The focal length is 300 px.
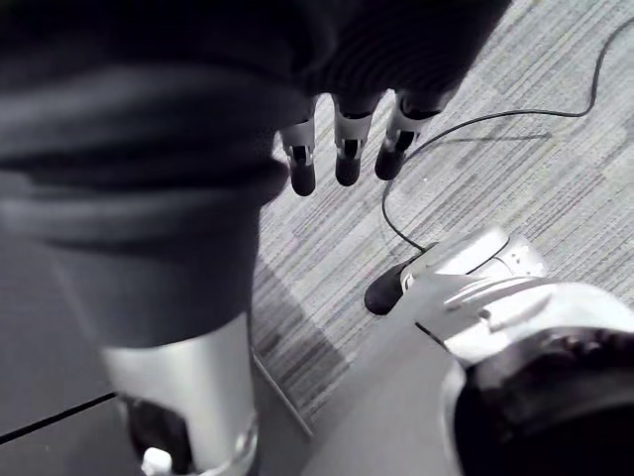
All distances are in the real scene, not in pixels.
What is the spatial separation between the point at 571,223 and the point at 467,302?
52.1 cm

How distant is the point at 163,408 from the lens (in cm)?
6.4

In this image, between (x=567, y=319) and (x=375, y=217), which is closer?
(x=567, y=319)

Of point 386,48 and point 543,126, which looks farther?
point 543,126

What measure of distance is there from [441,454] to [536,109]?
64.2cm

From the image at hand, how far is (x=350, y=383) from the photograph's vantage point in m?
0.143

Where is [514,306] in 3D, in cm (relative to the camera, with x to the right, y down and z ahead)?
(7.3, 2.1, 10.7)

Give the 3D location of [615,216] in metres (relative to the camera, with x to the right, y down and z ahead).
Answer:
(0.492, -0.051, 0.475)

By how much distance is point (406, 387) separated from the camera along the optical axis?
10.6 cm

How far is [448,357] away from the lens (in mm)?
103

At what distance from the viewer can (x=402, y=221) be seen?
1.928 ft

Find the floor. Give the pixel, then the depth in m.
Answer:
[496,179], 0.536 m

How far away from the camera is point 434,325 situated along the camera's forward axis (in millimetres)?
131

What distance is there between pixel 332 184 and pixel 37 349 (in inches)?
21.12

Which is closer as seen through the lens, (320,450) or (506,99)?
(320,450)

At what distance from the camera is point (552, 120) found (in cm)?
51.1

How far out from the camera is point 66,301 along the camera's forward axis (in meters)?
0.251

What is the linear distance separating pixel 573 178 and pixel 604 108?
0.123 meters
